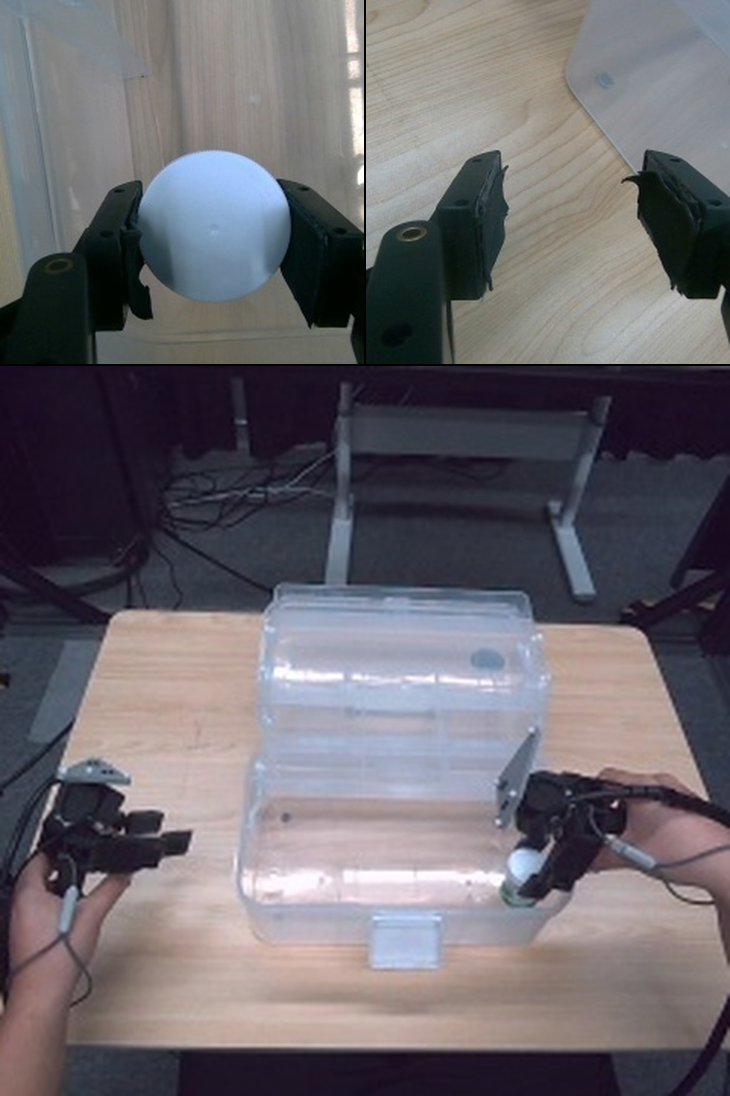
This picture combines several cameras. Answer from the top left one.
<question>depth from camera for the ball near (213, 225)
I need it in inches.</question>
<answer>Around 3.3 in.</answer>
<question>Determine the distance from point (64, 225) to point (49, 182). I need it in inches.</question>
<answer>About 1.0 in, straight-line.</answer>
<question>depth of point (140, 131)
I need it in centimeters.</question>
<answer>I'd say 17.9 cm.</answer>
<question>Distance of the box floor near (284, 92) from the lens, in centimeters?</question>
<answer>That's 17.0 cm.</answer>
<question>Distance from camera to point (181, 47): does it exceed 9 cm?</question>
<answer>yes</answer>
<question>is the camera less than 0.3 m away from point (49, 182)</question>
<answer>yes</answer>
